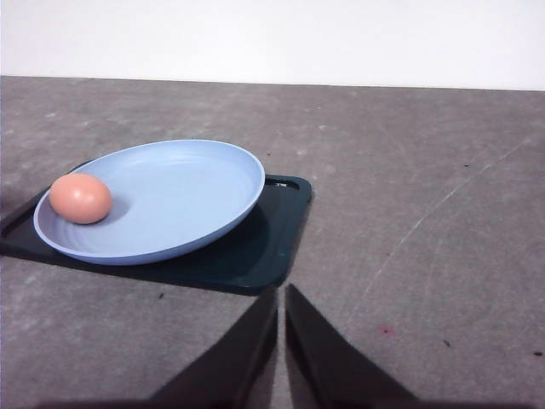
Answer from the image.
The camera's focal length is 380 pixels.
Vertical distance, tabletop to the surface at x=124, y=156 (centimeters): 2.7
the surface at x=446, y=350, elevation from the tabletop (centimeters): 0.0
